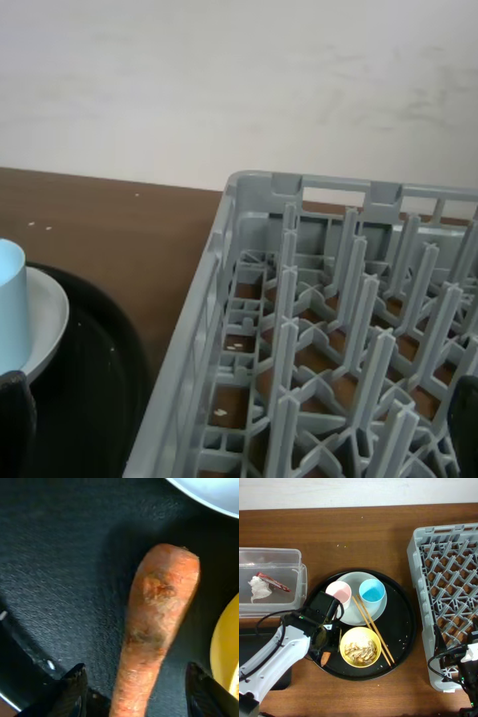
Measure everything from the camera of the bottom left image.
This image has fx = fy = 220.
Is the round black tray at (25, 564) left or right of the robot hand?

left

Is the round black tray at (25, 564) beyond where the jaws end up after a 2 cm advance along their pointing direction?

yes

